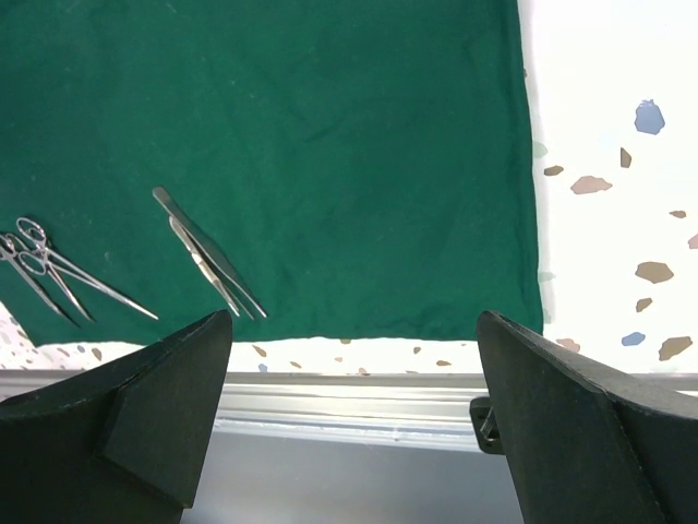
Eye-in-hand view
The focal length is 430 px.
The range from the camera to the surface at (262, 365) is 0.44 m.
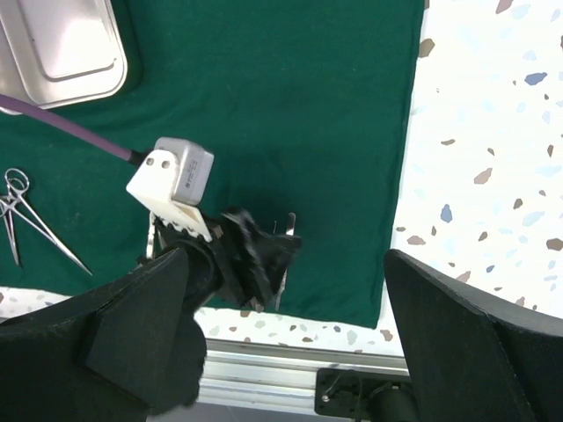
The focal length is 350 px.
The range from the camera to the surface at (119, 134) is 0.39 m.
